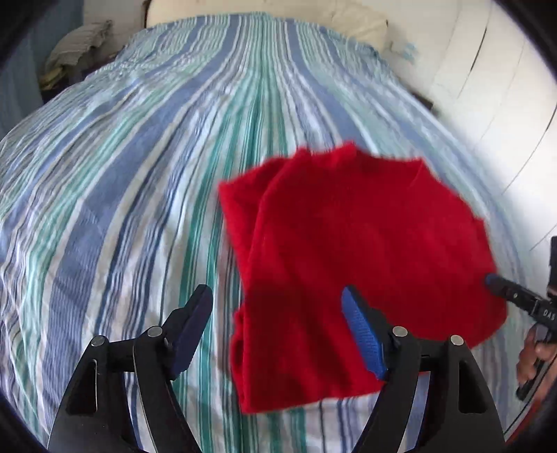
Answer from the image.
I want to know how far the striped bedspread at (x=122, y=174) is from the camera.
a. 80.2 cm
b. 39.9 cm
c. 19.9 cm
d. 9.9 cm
c
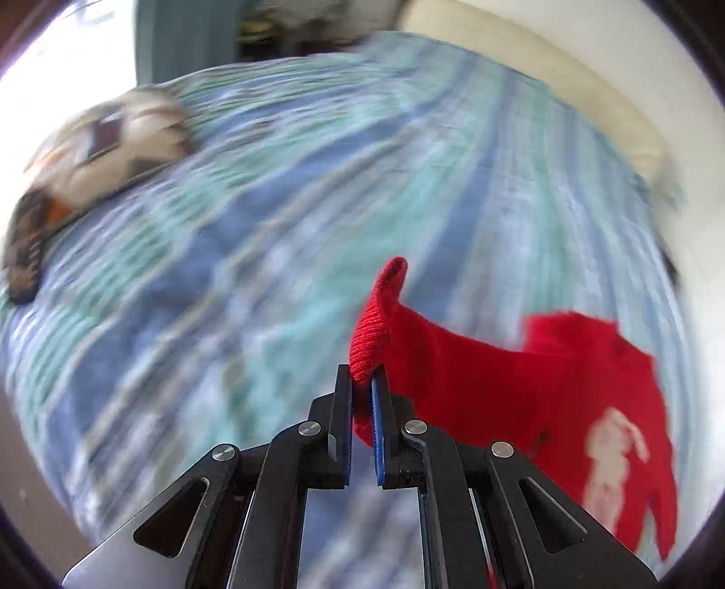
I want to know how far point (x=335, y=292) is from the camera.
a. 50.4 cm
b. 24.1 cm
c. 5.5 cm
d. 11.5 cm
b
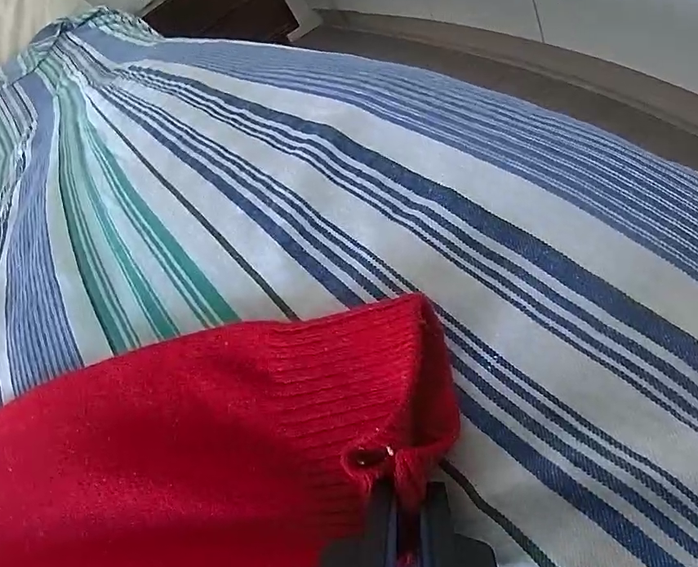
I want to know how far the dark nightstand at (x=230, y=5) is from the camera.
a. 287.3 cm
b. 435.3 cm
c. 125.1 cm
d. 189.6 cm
c
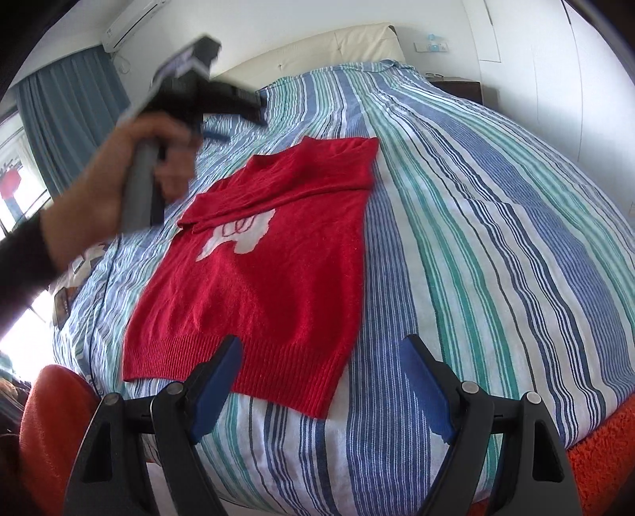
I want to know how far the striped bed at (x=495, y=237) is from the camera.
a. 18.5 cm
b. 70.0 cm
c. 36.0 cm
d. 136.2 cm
a
